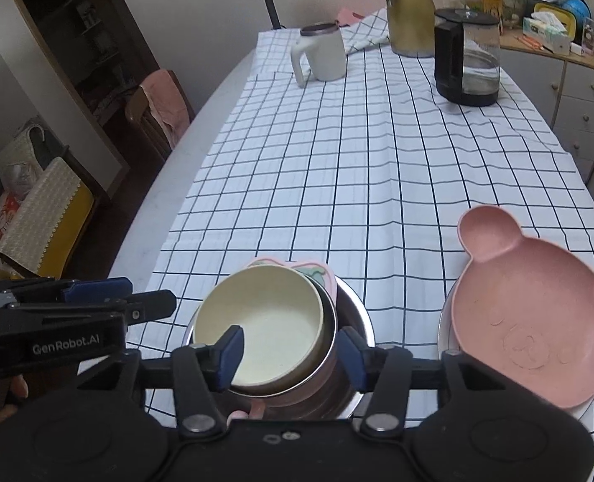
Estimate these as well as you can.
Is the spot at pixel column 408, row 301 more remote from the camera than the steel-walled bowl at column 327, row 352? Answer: Yes
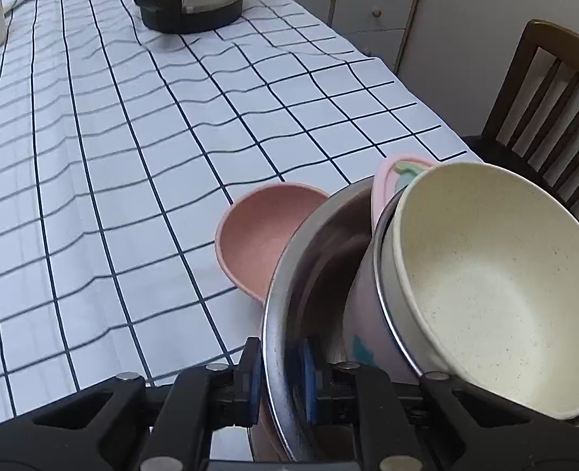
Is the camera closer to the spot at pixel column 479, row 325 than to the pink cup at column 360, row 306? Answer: No
